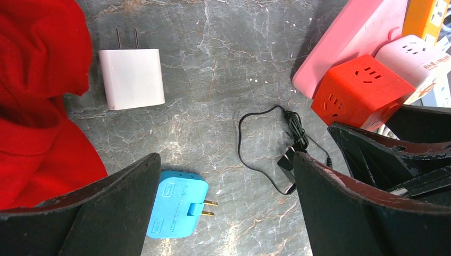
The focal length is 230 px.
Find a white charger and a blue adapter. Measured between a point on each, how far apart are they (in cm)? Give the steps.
White charger: pixel (130, 66), depth ≈ 16.3 cm
Blue adapter: pixel (181, 202), depth ≈ 22.4 cm
Difference in the image plane ≈ 11.8 cm
Depth difference = 22.4 - 16.3 = 6.1 cm
Total distance = sqrt(difference in the image plane^2 + depth difference^2) = sqrt(11.8^2 + 6.1^2) = 13.3 cm
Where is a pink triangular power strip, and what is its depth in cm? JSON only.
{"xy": [365, 26], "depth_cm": 22.3}
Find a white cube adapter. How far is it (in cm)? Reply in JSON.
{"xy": [415, 60], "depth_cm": 23.1}
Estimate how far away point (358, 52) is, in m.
0.24
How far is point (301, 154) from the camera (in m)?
0.14
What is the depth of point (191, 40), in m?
0.20
